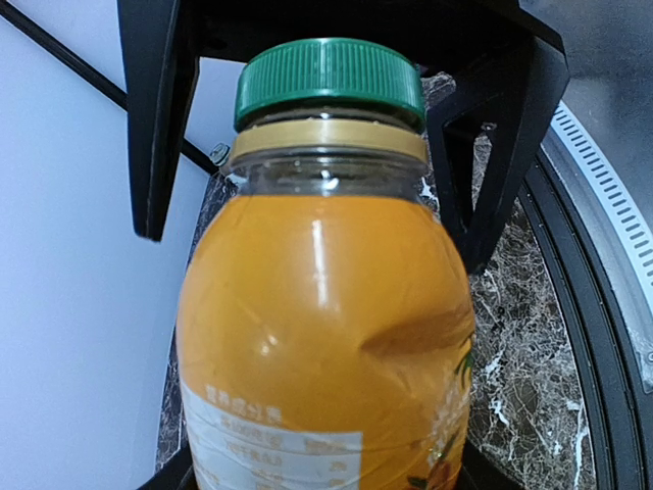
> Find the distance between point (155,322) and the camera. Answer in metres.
Estimated at 0.722 m.
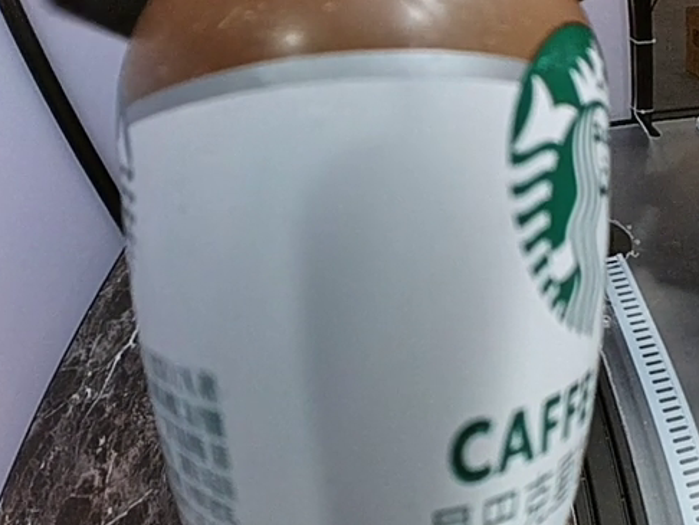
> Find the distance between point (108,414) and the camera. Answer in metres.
Estimated at 0.579 m.
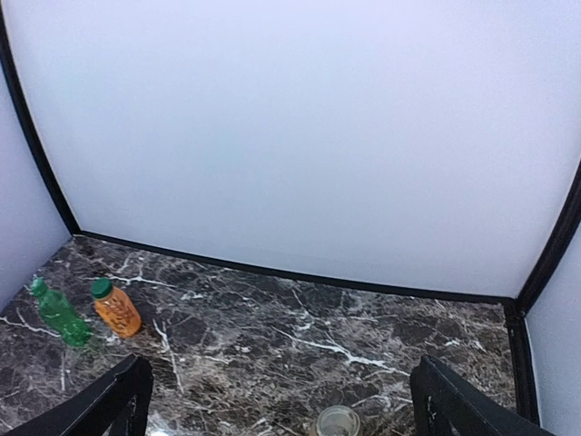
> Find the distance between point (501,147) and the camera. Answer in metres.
Estimated at 0.363 m.
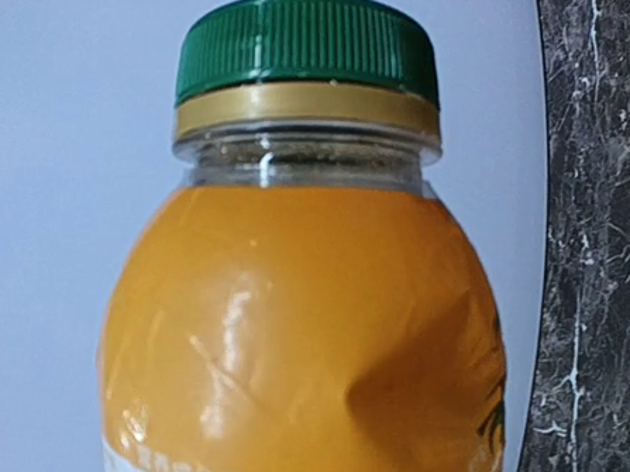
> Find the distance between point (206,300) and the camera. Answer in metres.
Estimated at 0.047 m.
